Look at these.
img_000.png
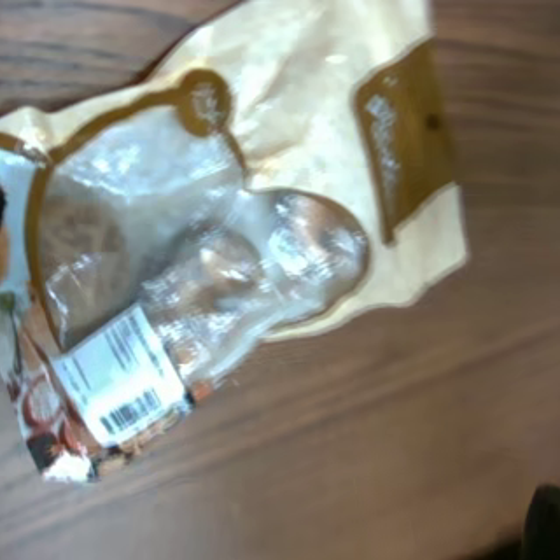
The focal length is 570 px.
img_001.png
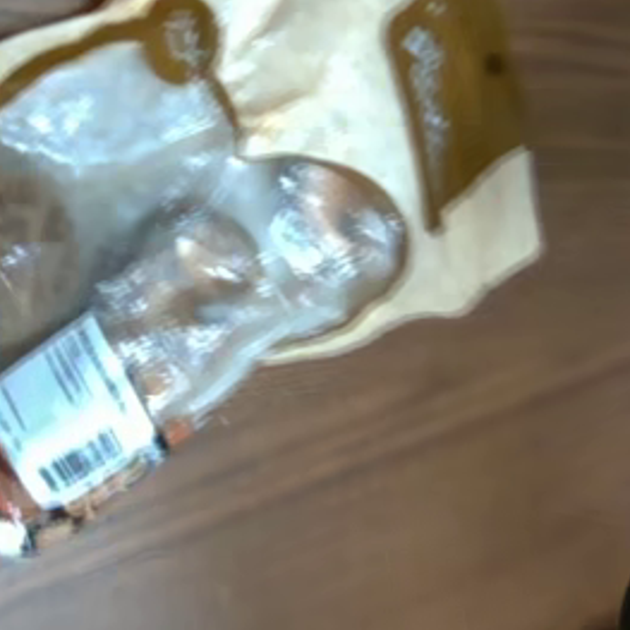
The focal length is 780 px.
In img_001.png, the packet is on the left.
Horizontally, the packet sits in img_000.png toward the left.
